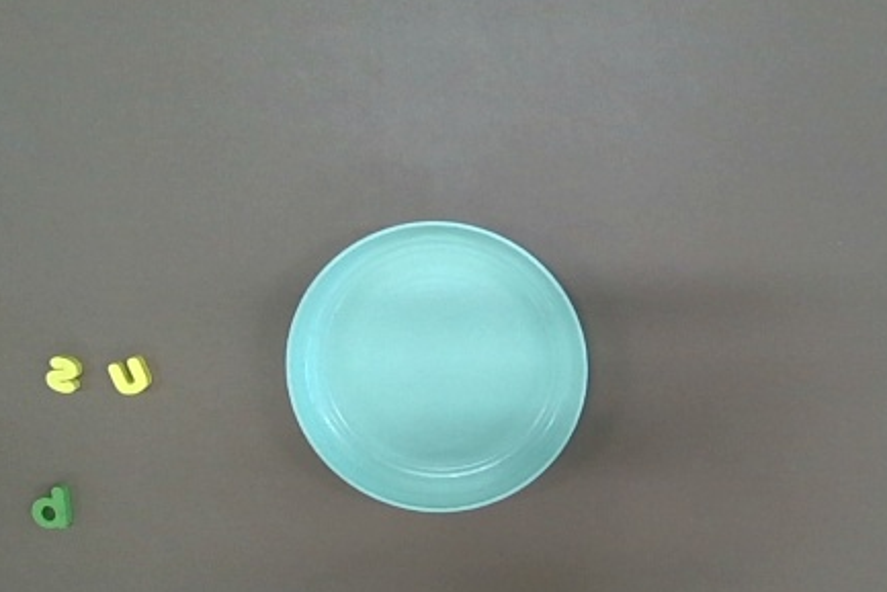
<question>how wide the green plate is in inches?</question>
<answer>7.9</answer>
